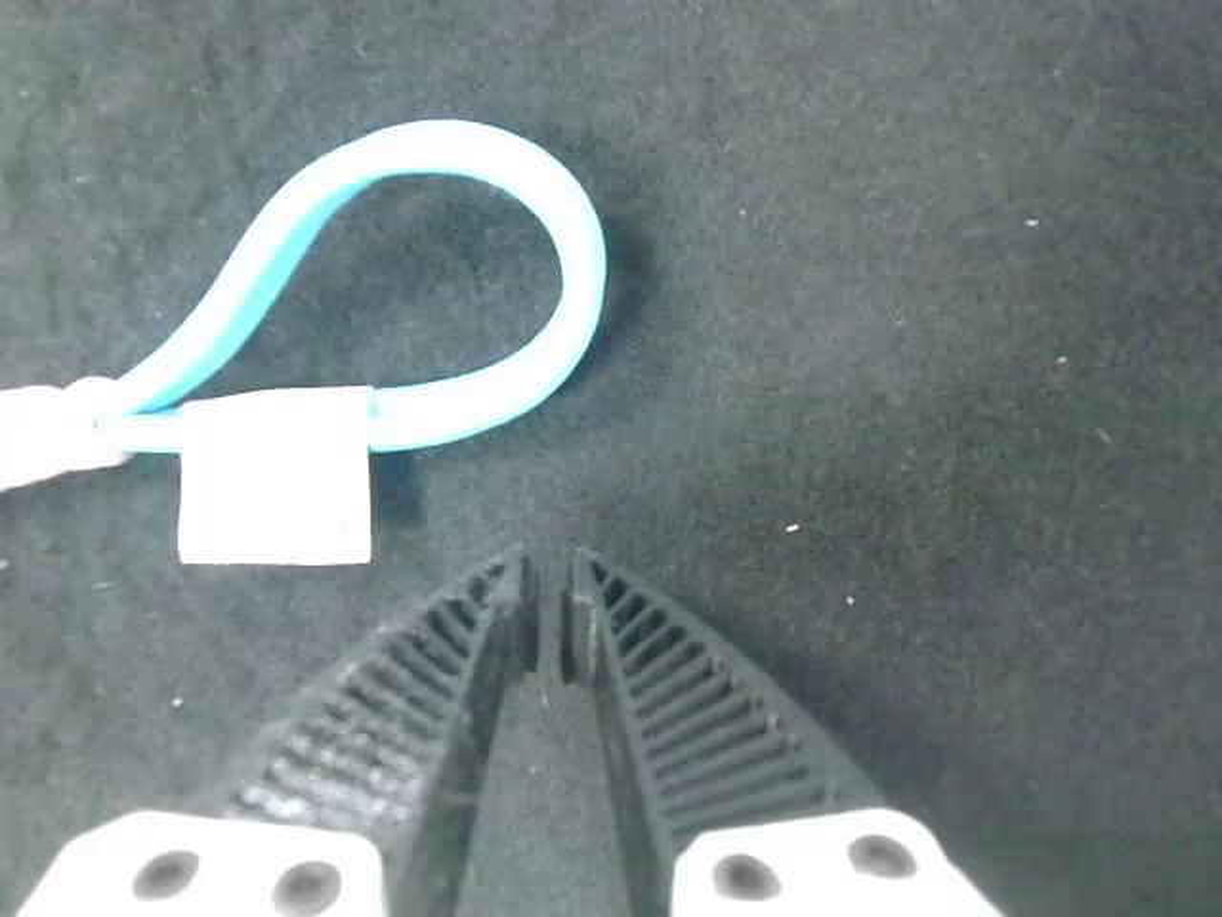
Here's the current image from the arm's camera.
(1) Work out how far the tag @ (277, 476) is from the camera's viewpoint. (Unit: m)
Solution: Maybe 0.133 metres.
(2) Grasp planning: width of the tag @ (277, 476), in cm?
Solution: I'd estimate 2.9 centimetres.
